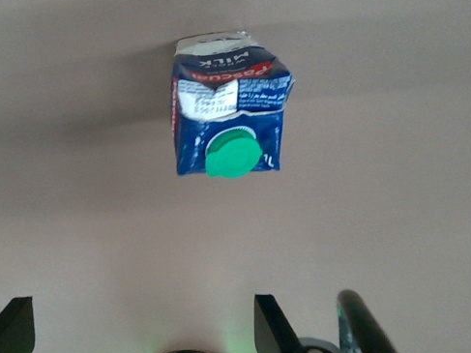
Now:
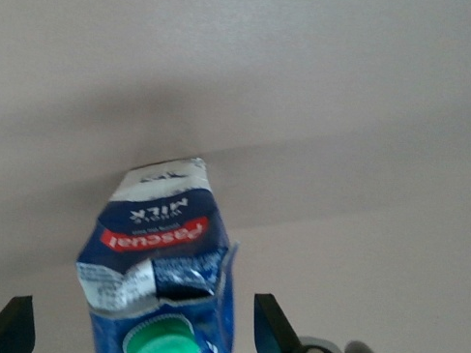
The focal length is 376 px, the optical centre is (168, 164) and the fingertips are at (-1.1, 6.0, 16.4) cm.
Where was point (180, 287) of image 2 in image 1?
[255, 102]
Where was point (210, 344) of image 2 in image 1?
[266, 156]
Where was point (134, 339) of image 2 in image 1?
[217, 140]
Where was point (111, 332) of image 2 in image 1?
[201, 134]
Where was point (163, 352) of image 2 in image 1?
[237, 152]
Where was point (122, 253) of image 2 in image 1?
[205, 82]
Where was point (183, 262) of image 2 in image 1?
[262, 82]
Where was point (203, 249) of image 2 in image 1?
[275, 75]
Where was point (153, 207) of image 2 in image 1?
[218, 58]
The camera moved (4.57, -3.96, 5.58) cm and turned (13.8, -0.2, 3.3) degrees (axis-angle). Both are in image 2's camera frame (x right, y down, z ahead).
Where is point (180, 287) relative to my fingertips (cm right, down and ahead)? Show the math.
In image 1: (255, 102)
Lens distortion: small
Corrected for the turn = (255, 102) rotated by (-13.8, 0.2, -3.3) degrees = (254, 188)
Parallax in y = 188 - 287 = -99 px
Pixels from centre = 188 - 164 = 24 px
Depth = (focal length × move down - pixels from centre × move ahead) / parallax = (376 × (-3.96) - 24 × 5.58) / (-99) = (-1488.96 - 133.92) / (-99) = -1622.88 / (-99) = 16.4 cm
Right of the camera = (x - centre x) × depth / focal length = (180 - 168) × 16.4 / 376 = 0.5 cm
Down from the camera = (y - centre y) × depth / focal length = (287 - 164) × 16.4 / 376 = 5.4 cm
Offset = (right, down, depth) - fingertips = (0.5, 5.4, 16.4) - (-1.1, 6.0, 16.4) = (1.6, -0.6, 0.0) cm
Between the fingers? yes
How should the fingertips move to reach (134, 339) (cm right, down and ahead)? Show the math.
In image 1: (217, 140)
Lens distortion: small
Corrected for the turn = (217, 140) rotated by (-13.8, 0.2, -3.3) degrees = (220, 228)
Parallax in y = 228 - 339 = -111 px
Pixels from centre = 228 - 164 = 64 px
Depth = (focal length × move down - pixels from centre × move ahead) / parallax = (376 × (-3.96) - 64 × 5.58) / (-111) = (-1488.96 - 357.12) / (-111) = -1846.08 / (-111) = 16.6 cm
Right of the camera = (x - centre x) × depth / focal length = (134 - 168) × 16.6 / 376 = -1.5 cm
Down from the camera = (y - centre y) × depth / focal length = (339 - 164) × 16.6 / 376 = 7.7 cm
Offset = (right, down, depth) - fingertips = (-1.5, 7.7, 16.6) - (-1.1, 6.0, 16.4) = (-0.4, 1.7, 0.2) cm
Between the fingers? no
